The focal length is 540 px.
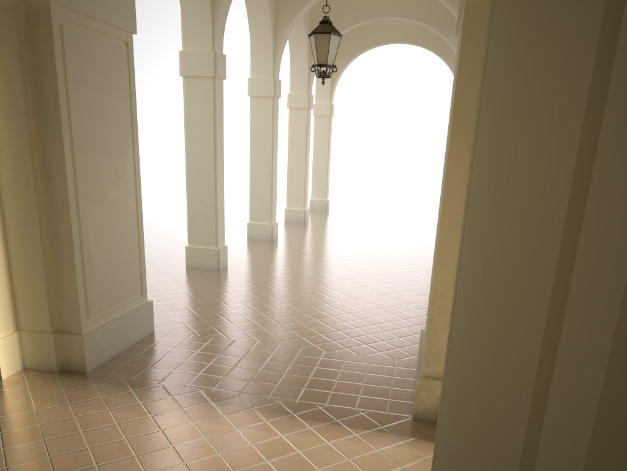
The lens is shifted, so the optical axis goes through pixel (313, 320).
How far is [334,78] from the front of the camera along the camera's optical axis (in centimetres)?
2007

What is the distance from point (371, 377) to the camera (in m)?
6.05

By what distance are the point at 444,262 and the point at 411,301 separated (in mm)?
4483

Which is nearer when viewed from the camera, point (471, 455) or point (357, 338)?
point (471, 455)

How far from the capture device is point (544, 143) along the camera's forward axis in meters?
0.52

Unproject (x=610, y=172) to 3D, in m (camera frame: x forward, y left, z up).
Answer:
(0.32, -0.17, 0.09)

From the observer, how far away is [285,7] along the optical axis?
41.6 feet

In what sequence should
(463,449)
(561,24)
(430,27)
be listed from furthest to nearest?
(430,27) > (463,449) > (561,24)

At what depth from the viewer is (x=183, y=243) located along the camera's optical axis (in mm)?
13475

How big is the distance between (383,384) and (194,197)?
6.37m

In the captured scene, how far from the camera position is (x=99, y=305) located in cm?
601

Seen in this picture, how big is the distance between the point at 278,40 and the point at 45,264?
9833 millimetres

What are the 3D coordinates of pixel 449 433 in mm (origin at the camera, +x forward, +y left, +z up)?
(1260, -320, -264)

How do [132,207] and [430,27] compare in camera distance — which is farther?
[430,27]

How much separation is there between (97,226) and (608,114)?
20.0 ft

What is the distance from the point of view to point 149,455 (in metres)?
4.37

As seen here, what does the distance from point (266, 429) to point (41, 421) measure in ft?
6.61

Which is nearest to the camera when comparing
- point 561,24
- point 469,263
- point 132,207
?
point 561,24

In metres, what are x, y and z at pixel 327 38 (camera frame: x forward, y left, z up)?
(7.42, -0.19, 3.90)

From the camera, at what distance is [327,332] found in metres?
7.44

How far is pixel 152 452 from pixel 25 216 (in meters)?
2.80

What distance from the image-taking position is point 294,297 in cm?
908

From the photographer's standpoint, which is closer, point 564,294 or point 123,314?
point 564,294
